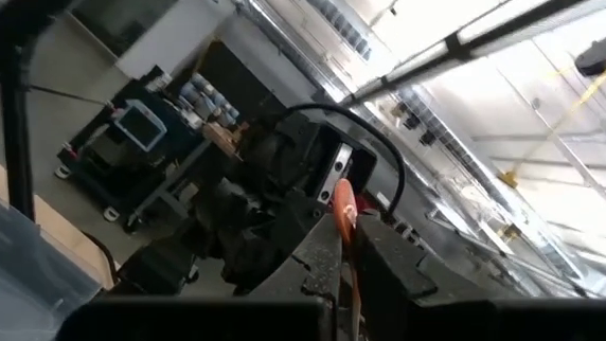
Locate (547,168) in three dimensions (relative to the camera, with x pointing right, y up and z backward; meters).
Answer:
(2.805, 0.017, -3.811)

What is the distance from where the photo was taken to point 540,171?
12.843 feet

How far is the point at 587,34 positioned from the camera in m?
2.361

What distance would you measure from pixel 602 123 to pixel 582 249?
6.935ft

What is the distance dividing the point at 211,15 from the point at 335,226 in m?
5.299

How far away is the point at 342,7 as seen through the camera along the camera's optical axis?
3.884 meters

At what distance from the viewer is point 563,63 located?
8.808 feet

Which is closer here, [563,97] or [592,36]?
[592,36]

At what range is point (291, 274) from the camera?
6.6 cm

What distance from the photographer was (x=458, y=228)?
4739 mm

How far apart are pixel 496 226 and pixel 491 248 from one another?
368 millimetres

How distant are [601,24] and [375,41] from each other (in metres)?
2.119

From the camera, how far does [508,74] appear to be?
320.5cm

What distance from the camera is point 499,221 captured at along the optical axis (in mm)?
4506

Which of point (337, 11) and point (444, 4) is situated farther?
point (337, 11)

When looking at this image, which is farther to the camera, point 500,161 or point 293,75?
point 293,75

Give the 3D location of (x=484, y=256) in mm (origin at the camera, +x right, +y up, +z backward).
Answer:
(2602, -1237, -4801)
